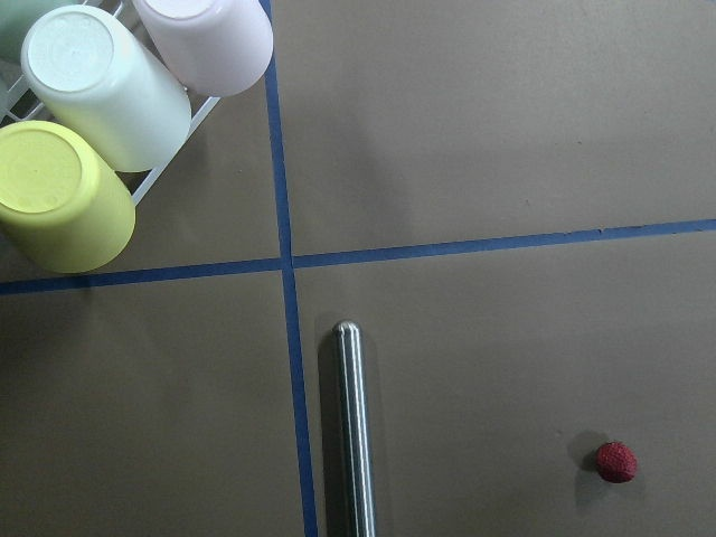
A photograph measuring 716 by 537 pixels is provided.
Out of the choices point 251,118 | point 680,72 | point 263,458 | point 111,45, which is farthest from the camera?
point 680,72

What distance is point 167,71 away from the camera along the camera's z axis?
0.32 m

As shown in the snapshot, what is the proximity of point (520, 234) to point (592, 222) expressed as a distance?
0.06 metres

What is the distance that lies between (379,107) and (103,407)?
322 mm

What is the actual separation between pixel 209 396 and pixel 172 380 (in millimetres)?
31

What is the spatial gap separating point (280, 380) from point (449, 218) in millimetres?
189

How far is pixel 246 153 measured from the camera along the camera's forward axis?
1.387ft

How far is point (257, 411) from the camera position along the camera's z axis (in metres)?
0.40

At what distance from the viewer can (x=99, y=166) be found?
0.27m

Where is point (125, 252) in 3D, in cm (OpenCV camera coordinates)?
(-18.2, -1.5, 40.7)

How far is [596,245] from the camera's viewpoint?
437mm

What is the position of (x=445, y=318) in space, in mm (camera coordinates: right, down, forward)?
(71, 38, 421)

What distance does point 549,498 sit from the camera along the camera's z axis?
413 mm

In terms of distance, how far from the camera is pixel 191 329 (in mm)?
405

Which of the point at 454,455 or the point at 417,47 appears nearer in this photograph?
the point at 454,455

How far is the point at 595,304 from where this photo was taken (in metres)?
0.43

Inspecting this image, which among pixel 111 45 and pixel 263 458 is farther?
pixel 263 458

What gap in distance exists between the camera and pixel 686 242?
443 mm

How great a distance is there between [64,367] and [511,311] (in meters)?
0.35

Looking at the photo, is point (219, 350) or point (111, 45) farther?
point (219, 350)

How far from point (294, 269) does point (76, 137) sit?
0.19m

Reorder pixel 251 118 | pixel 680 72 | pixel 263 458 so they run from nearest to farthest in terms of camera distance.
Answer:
pixel 263 458
pixel 251 118
pixel 680 72

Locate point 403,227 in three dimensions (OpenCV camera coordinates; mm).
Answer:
(37, -36, 427)
